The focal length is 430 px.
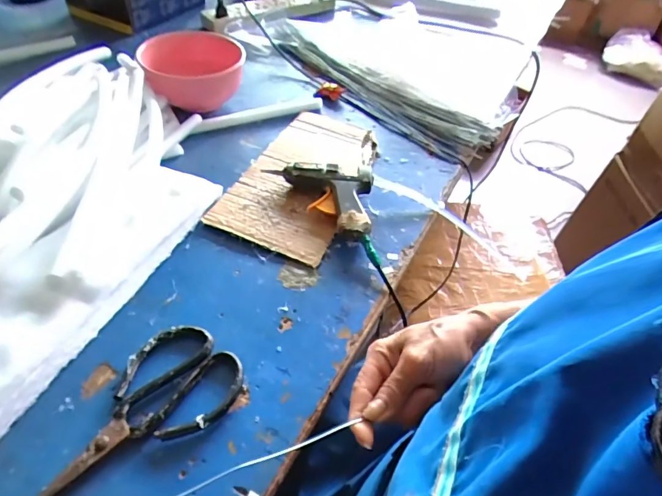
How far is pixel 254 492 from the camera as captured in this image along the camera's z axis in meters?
0.322

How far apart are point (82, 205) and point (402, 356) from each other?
0.352m

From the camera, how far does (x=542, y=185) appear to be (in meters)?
1.580

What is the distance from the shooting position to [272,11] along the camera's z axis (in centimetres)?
91.8

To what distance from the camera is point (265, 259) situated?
0.473m

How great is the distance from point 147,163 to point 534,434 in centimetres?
48.2

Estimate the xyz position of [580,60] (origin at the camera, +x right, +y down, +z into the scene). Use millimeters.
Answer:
(1125, -847, 1935)

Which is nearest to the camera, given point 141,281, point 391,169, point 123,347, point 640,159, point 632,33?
point 123,347

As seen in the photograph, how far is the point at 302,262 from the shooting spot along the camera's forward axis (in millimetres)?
472

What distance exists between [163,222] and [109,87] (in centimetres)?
23.9

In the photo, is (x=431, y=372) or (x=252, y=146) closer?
(x=431, y=372)

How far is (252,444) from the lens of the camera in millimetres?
342

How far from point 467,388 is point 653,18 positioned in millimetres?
2436

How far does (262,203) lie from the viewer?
1.715 ft

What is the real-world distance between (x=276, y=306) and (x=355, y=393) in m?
0.140

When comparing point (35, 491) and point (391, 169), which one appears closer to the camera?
point (35, 491)

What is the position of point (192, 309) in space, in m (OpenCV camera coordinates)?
(-0.137, 0.061, 0.426)

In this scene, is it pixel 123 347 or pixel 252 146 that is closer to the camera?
pixel 123 347

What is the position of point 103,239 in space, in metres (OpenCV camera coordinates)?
(-0.228, -0.009, 0.431)

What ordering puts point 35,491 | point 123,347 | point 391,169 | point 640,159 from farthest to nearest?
1. point 640,159
2. point 391,169
3. point 123,347
4. point 35,491

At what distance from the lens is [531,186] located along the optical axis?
5.161 feet

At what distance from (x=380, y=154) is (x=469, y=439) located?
0.468 meters

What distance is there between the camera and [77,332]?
1.249ft
